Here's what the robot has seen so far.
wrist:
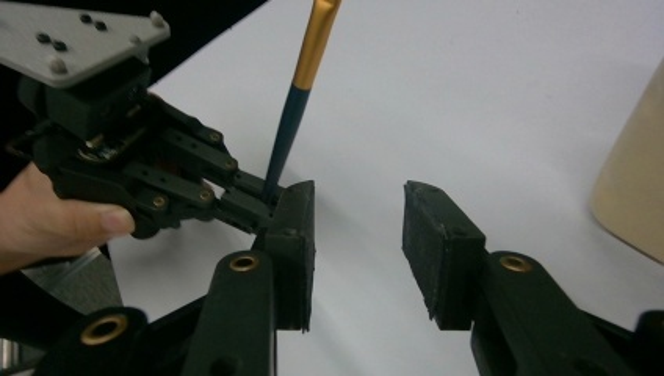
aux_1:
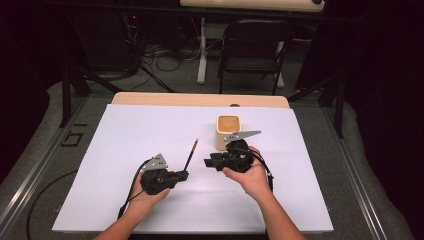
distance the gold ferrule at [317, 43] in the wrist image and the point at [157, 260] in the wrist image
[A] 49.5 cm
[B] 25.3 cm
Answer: [B] 25.3 cm
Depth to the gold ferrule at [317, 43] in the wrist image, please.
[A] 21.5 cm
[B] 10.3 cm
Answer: [B] 10.3 cm
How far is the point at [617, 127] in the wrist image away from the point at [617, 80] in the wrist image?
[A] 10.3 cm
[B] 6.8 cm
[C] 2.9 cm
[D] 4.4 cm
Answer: [D] 4.4 cm
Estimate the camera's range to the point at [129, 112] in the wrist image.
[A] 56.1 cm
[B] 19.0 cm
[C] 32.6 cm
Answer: [B] 19.0 cm
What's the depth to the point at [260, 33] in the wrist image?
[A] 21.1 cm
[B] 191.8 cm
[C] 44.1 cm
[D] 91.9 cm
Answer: [C] 44.1 cm
